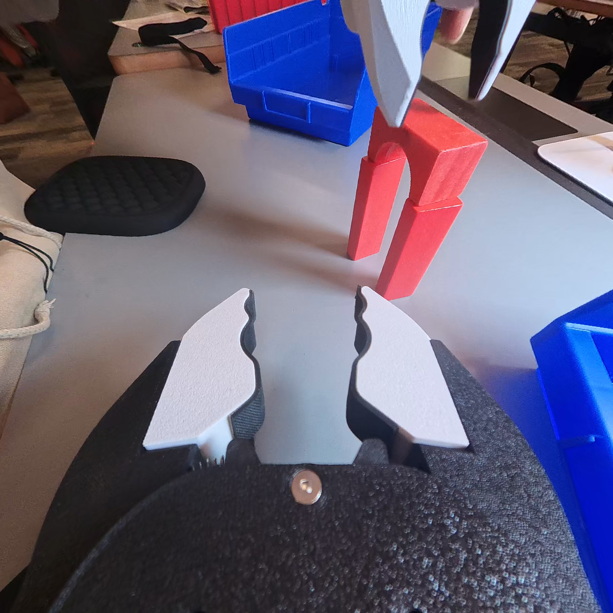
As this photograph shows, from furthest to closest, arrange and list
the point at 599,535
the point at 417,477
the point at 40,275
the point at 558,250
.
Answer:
the point at 558,250 → the point at 40,275 → the point at 599,535 → the point at 417,477

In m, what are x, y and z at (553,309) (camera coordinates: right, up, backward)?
(0.205, -0.002, -0.213)

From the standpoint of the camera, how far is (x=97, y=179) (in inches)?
11.61

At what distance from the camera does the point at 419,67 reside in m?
0.111

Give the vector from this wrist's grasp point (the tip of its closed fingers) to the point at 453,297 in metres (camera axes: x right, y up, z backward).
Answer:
(0.127, 0.000, -0.078)

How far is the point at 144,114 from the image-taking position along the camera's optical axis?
43.9 cm

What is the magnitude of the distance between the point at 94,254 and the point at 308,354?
240 mm

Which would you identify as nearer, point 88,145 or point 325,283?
point 325,283

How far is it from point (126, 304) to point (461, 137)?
0.266 metres

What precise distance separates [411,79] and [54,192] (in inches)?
14.40

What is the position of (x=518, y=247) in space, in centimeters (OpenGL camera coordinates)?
(20.9, 5.8, -25.3)

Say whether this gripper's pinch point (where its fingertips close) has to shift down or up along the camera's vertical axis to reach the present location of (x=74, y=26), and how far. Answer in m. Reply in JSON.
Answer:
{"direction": "up", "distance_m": 0.779}

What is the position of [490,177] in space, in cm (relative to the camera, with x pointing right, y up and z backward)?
(22.9, 16.0, -31.9)

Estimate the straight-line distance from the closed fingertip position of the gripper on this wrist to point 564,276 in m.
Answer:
0.250

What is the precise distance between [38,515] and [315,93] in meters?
0.627

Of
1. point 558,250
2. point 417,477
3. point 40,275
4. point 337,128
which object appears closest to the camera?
point 417,477

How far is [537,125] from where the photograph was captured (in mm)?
393

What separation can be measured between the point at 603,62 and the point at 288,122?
7.199 feet

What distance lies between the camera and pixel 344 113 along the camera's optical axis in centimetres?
31.9

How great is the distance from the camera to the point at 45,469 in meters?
0.157

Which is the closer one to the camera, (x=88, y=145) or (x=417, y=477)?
(x=417, y=477)

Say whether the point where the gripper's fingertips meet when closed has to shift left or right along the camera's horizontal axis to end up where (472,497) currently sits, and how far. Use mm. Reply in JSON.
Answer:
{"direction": "right", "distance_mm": 33}

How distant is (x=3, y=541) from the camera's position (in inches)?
5.46

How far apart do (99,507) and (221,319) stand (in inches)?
2.46

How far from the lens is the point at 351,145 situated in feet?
1.202

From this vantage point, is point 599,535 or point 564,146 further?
point 564,146

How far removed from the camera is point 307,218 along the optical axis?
11.14 inches
